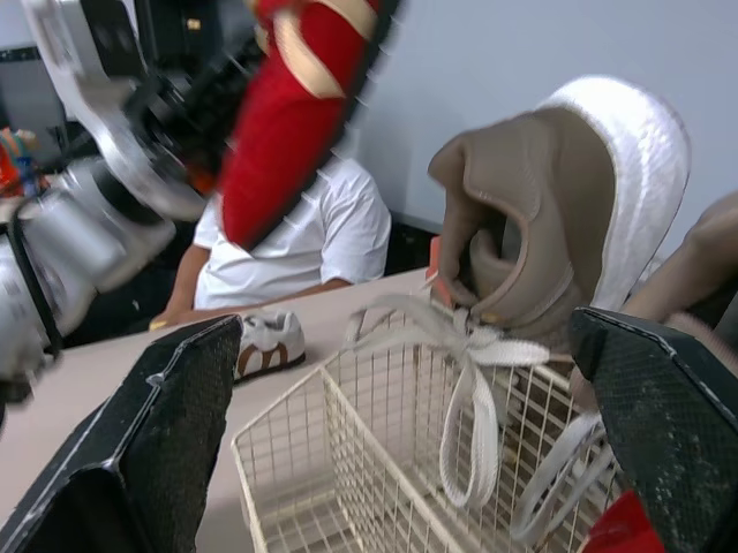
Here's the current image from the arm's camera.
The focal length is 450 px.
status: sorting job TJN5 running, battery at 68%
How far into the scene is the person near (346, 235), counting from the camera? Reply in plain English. From the lens, the person near (346, 235) is about 36.8 inches away.
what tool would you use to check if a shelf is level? a spirit level
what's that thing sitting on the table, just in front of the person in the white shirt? it's a small white shoe with brown markings.
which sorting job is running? job TJN5
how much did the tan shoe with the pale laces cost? can't tell from the photo
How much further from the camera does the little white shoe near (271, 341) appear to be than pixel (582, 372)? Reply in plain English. The depth of the little white shoe near (271, 341) minus the depth of pixel (582, 372) comes out to 16.6 inches.
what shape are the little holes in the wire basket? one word square
